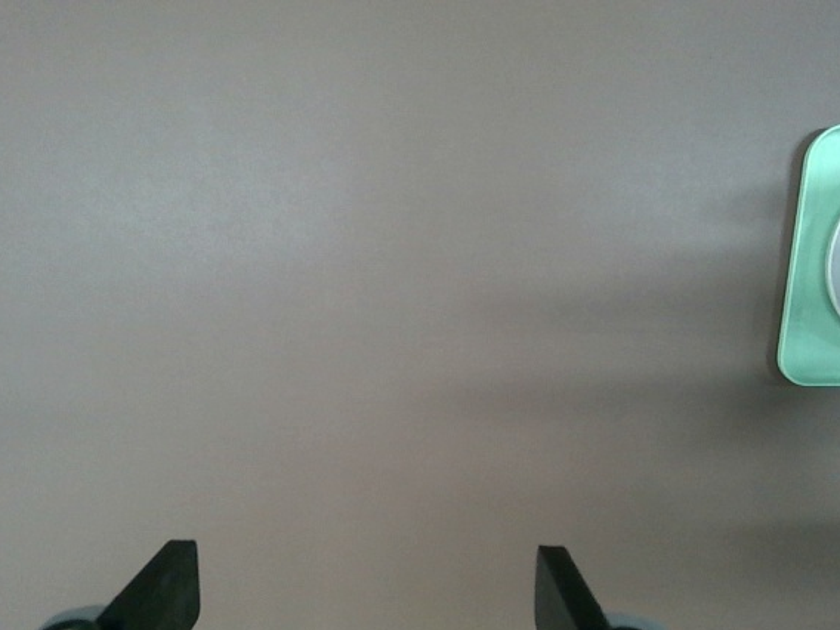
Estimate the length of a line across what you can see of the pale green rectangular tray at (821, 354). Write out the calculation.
Actual span ≈ 26.2 cm
Edge pixels: (825, 132), (825, 385)
Span in the image = 385 − 132 = 253 px
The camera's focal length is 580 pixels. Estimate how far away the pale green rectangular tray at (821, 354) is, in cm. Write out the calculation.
Depth = focal length × actual span / span in the image = 580 × 26.2 / 253 = 60.1 cm
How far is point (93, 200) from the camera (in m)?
0.570
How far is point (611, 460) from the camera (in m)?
0.631
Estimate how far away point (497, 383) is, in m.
0.613
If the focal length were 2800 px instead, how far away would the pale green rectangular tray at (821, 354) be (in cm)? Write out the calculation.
Depth = focal length × actual span / span in the image = 2800 × 26.2 / 253 = 290.0 cm
